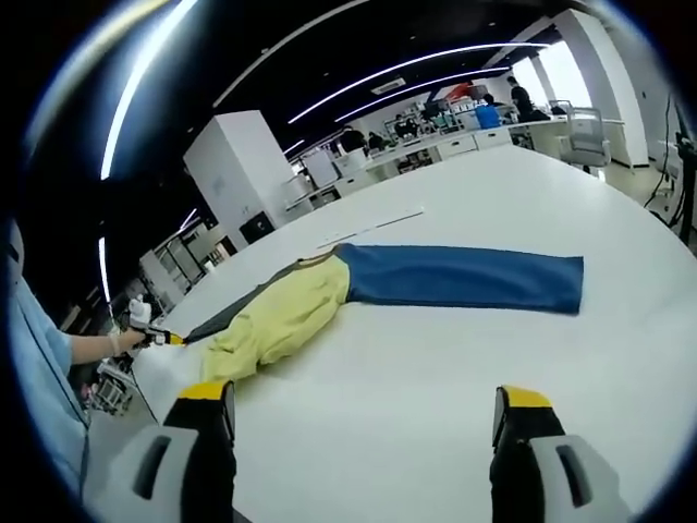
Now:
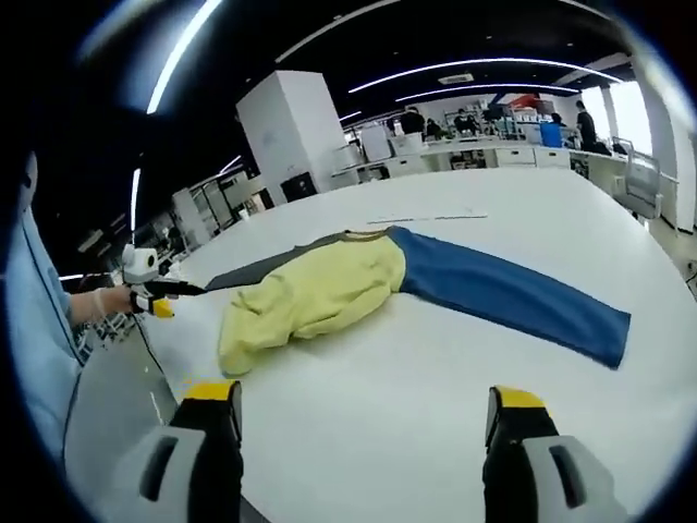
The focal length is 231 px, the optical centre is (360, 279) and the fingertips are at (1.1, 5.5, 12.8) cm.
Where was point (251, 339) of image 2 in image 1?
[226, 372]
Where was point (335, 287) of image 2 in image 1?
[290, 312]
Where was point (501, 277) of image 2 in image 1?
[443, 263]
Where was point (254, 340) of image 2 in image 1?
[228, 372]
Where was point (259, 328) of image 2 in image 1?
[232, 362]
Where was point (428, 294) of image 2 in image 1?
[373, 298]
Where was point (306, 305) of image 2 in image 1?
[266, 334]
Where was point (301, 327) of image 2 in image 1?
[264, 354]
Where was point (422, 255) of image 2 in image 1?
[365, 264]
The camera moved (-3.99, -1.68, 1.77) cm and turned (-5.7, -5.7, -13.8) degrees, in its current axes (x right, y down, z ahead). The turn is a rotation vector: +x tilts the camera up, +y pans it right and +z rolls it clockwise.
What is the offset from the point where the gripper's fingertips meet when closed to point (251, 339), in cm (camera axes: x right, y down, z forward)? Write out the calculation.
In image 1: (226, 372)
Lens distortion: too large to triangulate
Estimated depth ≈ 24.8 cm
Right of the camera ≈ -13.1 cm
Down from the camera ≈ 7.1 cm
From the fingertips = (right, down, depth) - fingertips = (-13.1, 7.1, 24.8) - (1.1, 5.5, 12.8) = (-14.2, 1.6, 12.0) cm
Is that point where the fingertips would close? no
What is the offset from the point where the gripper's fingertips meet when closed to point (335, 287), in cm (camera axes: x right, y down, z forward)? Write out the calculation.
In image 1: (290, 312)
Lens distortion: too large to triangulate
Estimated depth ≈ 32.9 cm
Right of the camera = (x - centre x) · depth / focal length = (335 - 360) · 32.9 / 231 = -3.6 cm
Down from the camera = (y - centre y) · depth / focal length = (287 - 279) · 32.9 / 231 = 1.1 cm
From the fingertips = (right, down, depth) - fingertips = (-3.6, 1.1, 32.9) - (1.1, 5.5, 12.8) = (-4.7, -4.4, 20.1) cm
Is that point where the fingertips would close? no
